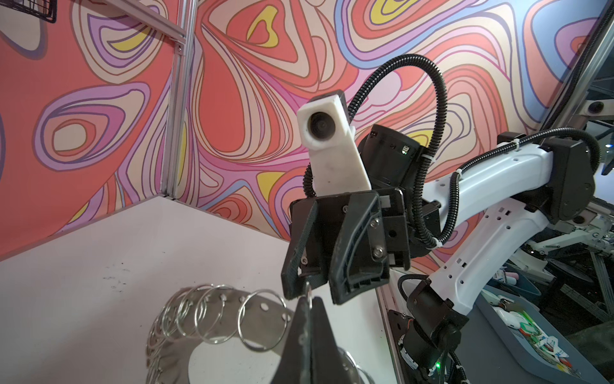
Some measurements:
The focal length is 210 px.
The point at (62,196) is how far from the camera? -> 45.6 cm
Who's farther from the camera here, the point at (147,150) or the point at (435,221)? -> the point at (147,150)
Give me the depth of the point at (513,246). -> 34.7 cm
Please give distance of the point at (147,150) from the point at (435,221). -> 74.8 cm
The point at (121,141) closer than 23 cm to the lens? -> nope
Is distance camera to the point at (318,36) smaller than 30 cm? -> nope
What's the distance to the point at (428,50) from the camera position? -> 55.5 cm
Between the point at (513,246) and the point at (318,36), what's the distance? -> 60.5 cm
